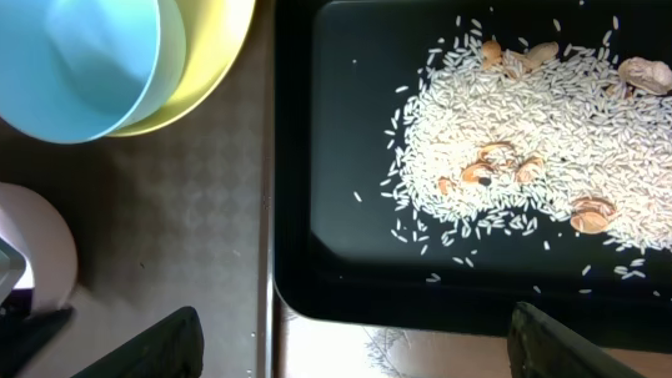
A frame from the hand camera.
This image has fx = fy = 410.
| depth reading for the spot at pixel (457, 210) (cm) | 23.5 |
| the spot at pixel (114, 301) → the spot at pixel (661, 114) length (cm) | 35.9 |
| distance from camera to the spot at pixel (114, 301) (cm) | 28.8 |
| measured distance the spot at pixel (123, 31) to the spot at pixel (457, 210) (cm) | 23.3 |
| the spot at pixel (320, 152) observed depth (cm) | 24.6 |
| the spot at pixel (123, 31) depth value (cm) | 25.5 |
| viewer distance to the spot at pixel (492, 212) (cm) | 23.2 |
